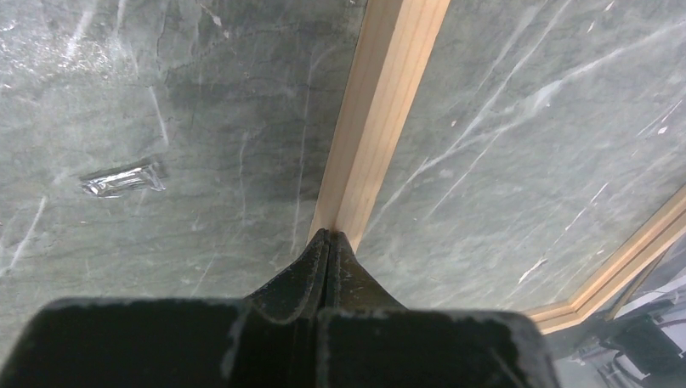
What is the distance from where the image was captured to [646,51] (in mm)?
170

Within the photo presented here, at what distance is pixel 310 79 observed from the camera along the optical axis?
123 mm

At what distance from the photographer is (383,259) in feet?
0.690

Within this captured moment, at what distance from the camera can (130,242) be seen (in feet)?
0.465

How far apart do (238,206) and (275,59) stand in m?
0.062

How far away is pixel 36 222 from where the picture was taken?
12.3 cm

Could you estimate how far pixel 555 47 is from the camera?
0.490 feet

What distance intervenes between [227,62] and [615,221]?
0.320 m

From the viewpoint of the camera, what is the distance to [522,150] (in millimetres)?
188

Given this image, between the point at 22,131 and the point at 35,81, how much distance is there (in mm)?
16

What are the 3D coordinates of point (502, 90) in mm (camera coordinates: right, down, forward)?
(68, -44, 155)

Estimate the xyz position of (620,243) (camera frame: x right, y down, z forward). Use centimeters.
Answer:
(25.7, 4.6, 33.1)

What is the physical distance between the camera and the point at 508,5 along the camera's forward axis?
0.424 ft

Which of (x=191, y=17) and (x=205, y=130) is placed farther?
(x=205, y=130)

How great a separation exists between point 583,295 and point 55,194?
451mm

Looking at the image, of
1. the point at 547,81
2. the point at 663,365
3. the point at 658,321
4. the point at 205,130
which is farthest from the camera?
the point at 658,321

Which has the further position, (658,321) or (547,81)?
(658,321)

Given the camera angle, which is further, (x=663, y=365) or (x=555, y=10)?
(x=663, y=365)

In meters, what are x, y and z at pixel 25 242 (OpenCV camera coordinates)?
(-0.110, 0.017, 0.127)

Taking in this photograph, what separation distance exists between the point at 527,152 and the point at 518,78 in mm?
51

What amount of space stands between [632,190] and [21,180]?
1.140 ft

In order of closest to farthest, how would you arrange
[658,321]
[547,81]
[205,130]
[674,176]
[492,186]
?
1. [205,130]
2. [547,81]
3. [492,186]
4. [674,176]
5. [658,321]

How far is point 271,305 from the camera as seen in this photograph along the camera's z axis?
7.6 centimetres
